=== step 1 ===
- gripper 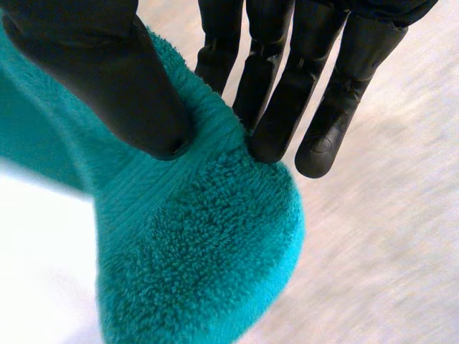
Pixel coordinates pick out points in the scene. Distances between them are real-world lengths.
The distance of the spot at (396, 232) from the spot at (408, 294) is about 11 cm.
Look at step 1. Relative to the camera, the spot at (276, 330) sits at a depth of 56 cm.
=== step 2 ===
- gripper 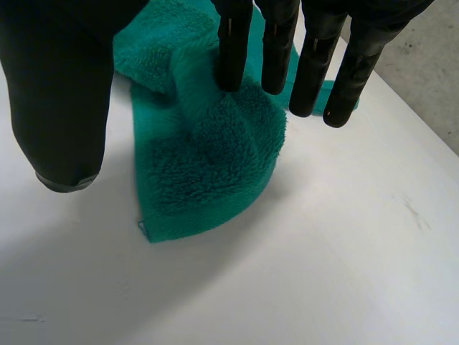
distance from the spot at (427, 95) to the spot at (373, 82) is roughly 13 cm
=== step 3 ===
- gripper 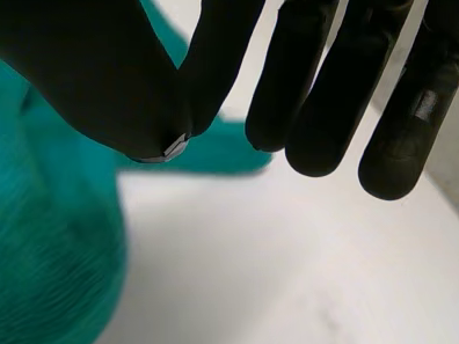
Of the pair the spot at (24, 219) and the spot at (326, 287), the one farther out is the spot at (326, 287).
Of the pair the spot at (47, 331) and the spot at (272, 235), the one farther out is the spot at (272, 235).
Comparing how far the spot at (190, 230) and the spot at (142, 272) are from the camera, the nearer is the spot at (142, 272).
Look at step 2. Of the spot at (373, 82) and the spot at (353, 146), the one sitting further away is the spot at (373, 82).
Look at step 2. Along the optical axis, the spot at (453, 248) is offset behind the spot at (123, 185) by 15 cm.
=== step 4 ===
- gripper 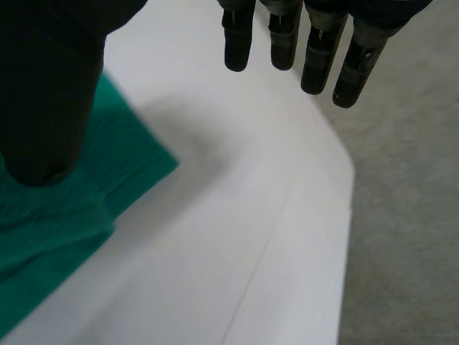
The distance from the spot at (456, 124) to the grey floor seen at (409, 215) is 21 cm.
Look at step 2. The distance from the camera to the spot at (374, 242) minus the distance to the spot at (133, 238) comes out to 10 cm.
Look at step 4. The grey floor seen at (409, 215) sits 61 cm from the camera.
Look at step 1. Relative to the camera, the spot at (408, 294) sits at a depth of 51 cm.
